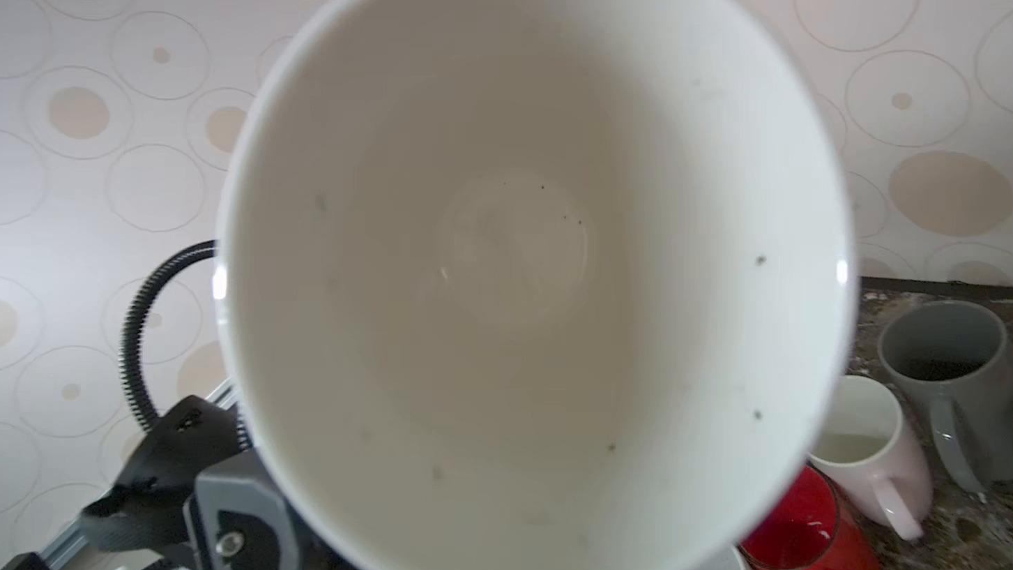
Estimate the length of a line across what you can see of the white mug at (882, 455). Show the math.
Physical span ≈ 6.9 cm
Opposite edges: (845, 493), (911, 427)
Apparent span = √((911 - 845)² + (493 - 427)²) = 93 px
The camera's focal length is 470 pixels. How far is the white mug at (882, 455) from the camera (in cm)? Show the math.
Distance = focal length × physical span / apparent span = 470 × 6.9 / 93 = 34.9 cm
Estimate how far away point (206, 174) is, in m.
0.622
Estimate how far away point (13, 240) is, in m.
0.548
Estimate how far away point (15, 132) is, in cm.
54.7
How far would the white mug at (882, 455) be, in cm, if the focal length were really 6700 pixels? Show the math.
Distance = focal length × physical span / apparent span = 6700 × 6.9 / 93 = 497.1 cm
